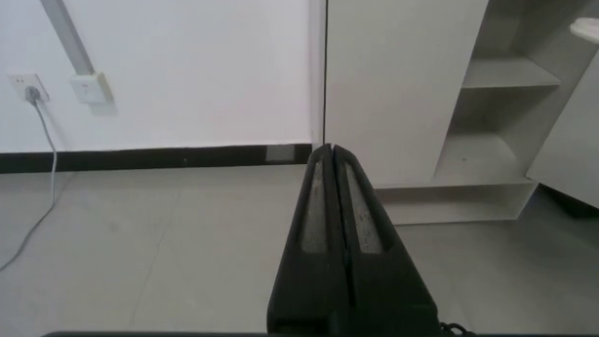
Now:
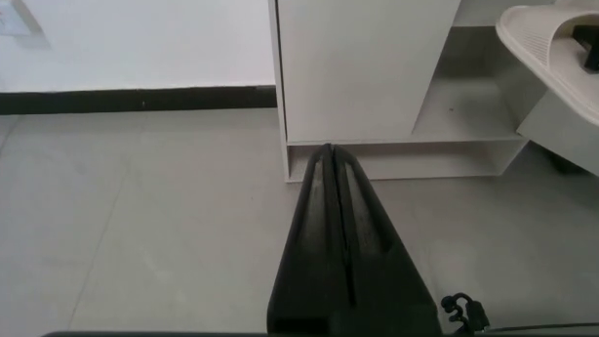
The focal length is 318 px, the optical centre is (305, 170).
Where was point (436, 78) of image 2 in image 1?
[451, 131]
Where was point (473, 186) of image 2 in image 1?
[493, 229]
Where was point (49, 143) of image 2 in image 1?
[100, 195]
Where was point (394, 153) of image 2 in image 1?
[416, 201]
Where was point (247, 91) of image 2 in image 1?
[279, 149]
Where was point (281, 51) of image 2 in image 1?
[327, 107]
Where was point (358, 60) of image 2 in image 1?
[388, 114]
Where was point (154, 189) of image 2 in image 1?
[197, 235]
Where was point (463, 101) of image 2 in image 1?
[475, 152]
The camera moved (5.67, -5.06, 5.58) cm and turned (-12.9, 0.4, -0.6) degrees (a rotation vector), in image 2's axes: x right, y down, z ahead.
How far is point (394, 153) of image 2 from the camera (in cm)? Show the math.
Match in image 1: (416, 201)
Lens distortion: small
With the camera's turn undone = (416, 201) rotated by (12.9, -0.4, 0.6) degrees = (414, 130)
Shift in y = 130 − 153 = -23 px
Pixels from centre = 130 − 170 = -40 px
Depth = (focal length × move down − pixels from centre × move ahead) / shift = (318 × (-5.06) − (-40) × 5.58) / (-23) = (-1609.08 − (-223.2)) / (-23) = -1385.88 / (-23) = 60.3 cm
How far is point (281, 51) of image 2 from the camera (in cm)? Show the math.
Match in image 1: (327, 107)
Lens distortion: small
With the camera's turn undone = (327, 107) rotated by (12.9, -0.4, 0.6) degrees = (327, 28)
Shift in x = 327 − 281 = 46 px
Pixels from centre = 327 − 305 = 22 px
Depth = (focal length × move right − pixels from centre × move ahead) / shift = (318 × 5.67 − 22 × 5.58) / 46 = (1803.06 − 122.76) / 46 = 1680.3 / 46 = 36.5 cm
